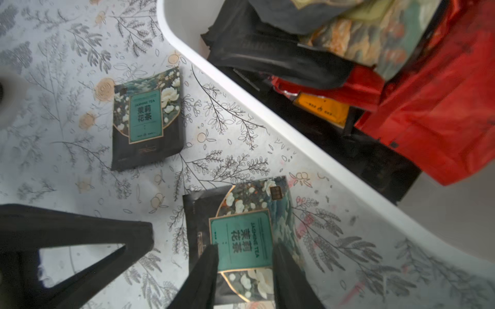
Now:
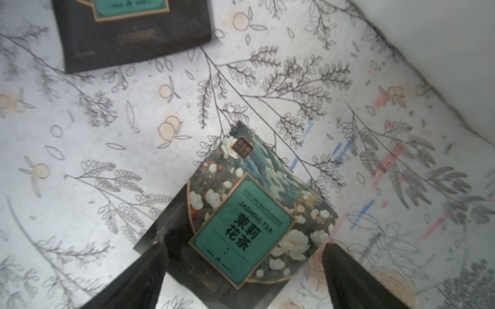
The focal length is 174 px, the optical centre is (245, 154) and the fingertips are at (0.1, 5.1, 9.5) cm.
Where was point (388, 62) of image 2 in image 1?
[294, 156]
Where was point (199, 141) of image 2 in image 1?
[172, 209]
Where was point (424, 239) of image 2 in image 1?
[343, 304]
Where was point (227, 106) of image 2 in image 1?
[190, 187]
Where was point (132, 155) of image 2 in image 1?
[135, 217]
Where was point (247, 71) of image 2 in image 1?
[203, 165]
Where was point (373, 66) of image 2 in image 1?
[284, 159]
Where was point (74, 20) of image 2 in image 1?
[120, 143]
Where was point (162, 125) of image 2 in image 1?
[153, 198]
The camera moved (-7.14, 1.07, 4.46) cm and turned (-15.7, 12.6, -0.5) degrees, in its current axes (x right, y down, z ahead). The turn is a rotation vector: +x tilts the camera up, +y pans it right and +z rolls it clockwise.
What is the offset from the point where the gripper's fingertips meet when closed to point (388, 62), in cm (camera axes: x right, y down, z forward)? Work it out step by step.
In image 1: (294, 156)
Lens distortion: small
Corrected for the turn = (294, 156) rotated by (15.7, -12.6, 0.5) degrees = (255, 108)
Parallax in x = 255 - 388 = -133 px
Pixels from centre = 255 - 245 = 10 px
Depth = (focal length * move right - pixels from centre * move ahead) / parallax = (174 * (-7.14) - 10 * 4.46) / (-133) = (-1242.36 - 44.6) / (-133) = -1286.96 / (-133) = 9.7 cm
Right of the camera ≈ 8.1 cm
Down from the camera ≈ -4.8 cm
From the fingertips = (right, down, depth) - fingertips = (8.1, -4.8, 9.7) - (0.1, 5.1, 9.5) = (8.0, -9.9, 0.2) cm
Between the fingers? no
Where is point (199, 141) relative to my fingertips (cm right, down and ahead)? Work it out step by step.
In image 1: (172, 209)
Lens distortion: small
Corrected for the turn = (172, 209) rotated by (15.7, -12.6, 0.5) degrees = (126, 162)
Parallax in x = 126 - 199 = -73 px
Pixels from centre = 126 - 245 = -119 px
Depth = (focal length * move right - pixels from centre * move ahead) / parallax = (174 * (-7.14) - (-119) * 4.46) / (-73) = (-1242.36 - (-530.74)) / (-73) = -711.62 / (-73) = 9.7 cm
Right of the camera = (x - centre x) * depth / focal length = (199 - 245) * 9.7 / 174 = -2.6 cm
Down from the camera = (y - centre y) * depth / focal length = (141 - 154) * 9.7 / 174 = -0.7 cm
From the fingertips = (right, down, depth) - fingertips = (-2.6, -0.7, 9.7) - (0.1, 5.1, 9.5) = (-2.7, -5.8, 0.2) cm
Between the fingers? no
